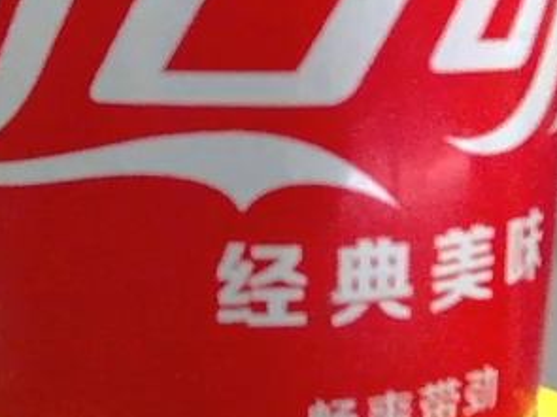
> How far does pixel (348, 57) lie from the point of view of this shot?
About 0.044 meters.
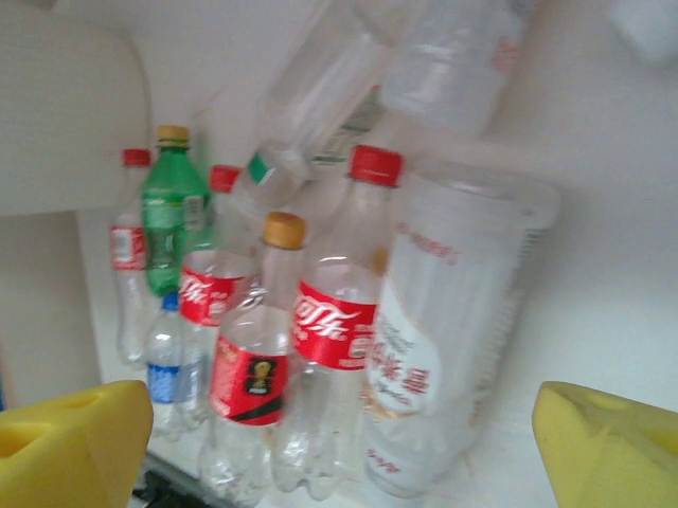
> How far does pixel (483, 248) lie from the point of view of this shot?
About 0.171 meters.
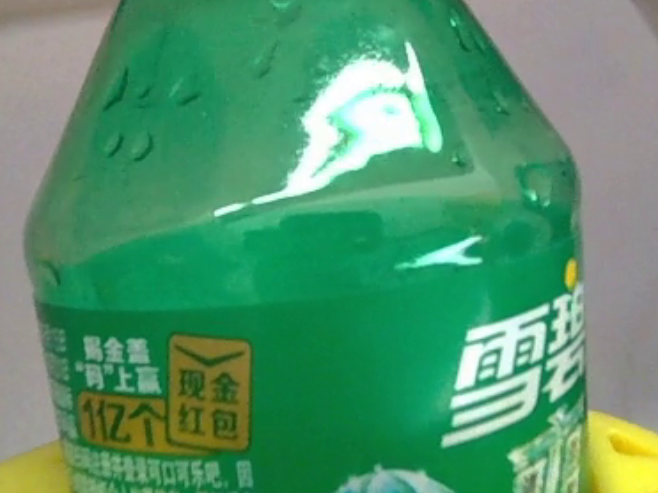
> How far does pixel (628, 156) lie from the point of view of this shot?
About 0.672 meters.
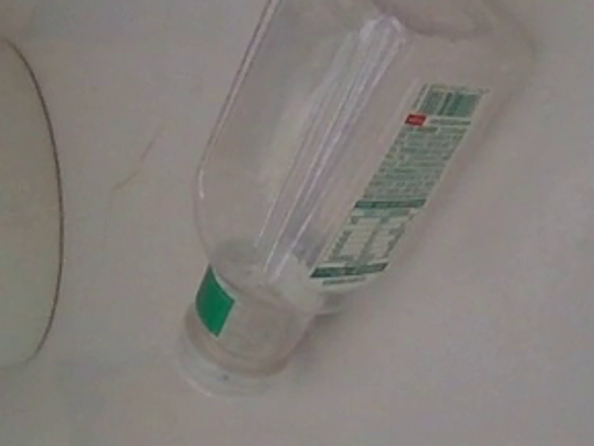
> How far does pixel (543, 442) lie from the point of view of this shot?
About 0.222 meters.
